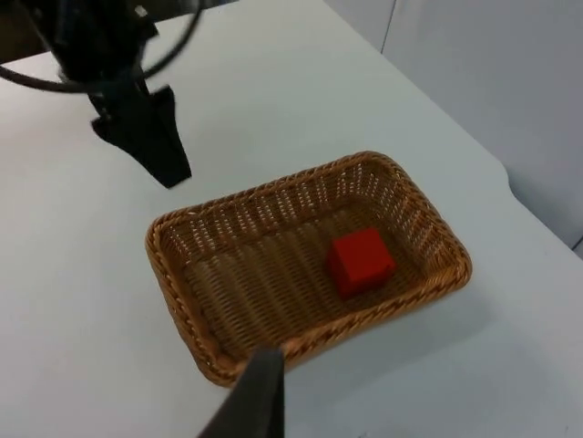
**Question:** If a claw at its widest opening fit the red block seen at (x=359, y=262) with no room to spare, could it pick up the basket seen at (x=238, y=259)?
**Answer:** no

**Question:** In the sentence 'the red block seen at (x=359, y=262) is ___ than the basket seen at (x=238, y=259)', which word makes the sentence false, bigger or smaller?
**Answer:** bigger

